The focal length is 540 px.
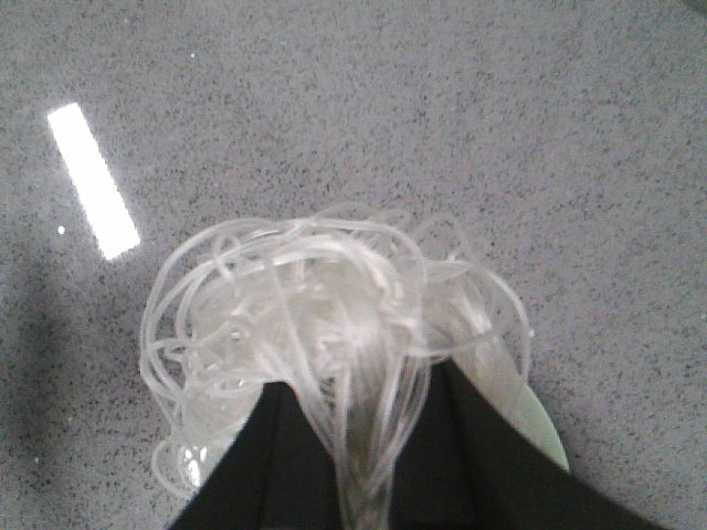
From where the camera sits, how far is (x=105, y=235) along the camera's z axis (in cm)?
37.6

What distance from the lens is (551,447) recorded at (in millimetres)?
267

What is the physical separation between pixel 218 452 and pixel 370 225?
208 millimetres

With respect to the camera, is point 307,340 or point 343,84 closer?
point 307,340

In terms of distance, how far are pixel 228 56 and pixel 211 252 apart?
184 millimetres

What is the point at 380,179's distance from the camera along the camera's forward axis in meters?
0.37

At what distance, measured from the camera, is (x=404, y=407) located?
0.09 meters

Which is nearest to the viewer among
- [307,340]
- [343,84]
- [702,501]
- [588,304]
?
[307,340]

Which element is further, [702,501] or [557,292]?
[557,292]

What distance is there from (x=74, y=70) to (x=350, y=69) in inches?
9.11

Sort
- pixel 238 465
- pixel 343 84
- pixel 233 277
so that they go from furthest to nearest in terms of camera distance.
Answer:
pixel 343 84 → pixel 233 277 → pixel 238 465

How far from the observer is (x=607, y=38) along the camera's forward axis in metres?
0.42

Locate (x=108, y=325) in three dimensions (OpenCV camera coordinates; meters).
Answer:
(-0.152, 0.046, 0.345)

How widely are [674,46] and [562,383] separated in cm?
27.7

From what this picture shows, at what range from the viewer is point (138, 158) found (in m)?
0.40

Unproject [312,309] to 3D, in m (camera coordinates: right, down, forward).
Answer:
(-0.008, 0.012, 0.113)

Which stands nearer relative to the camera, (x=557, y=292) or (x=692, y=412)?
(x=692, y=412)

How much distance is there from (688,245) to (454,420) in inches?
12.15

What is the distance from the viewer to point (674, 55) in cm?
40.1

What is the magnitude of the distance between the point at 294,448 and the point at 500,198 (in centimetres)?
30.3

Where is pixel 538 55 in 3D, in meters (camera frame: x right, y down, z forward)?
(0.142, -0.148, 0.413)

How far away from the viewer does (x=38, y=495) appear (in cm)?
30.1

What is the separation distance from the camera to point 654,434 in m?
0.28
